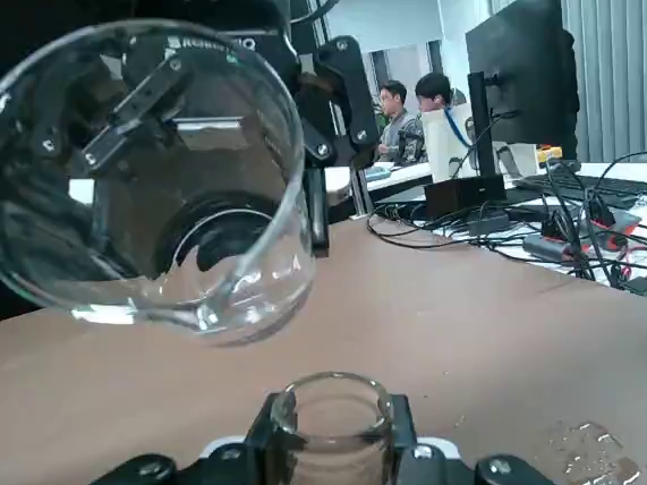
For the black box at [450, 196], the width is 2.6 inches.
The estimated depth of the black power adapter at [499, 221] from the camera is 35.3 inches.
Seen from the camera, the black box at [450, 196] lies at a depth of 38.6 inches.
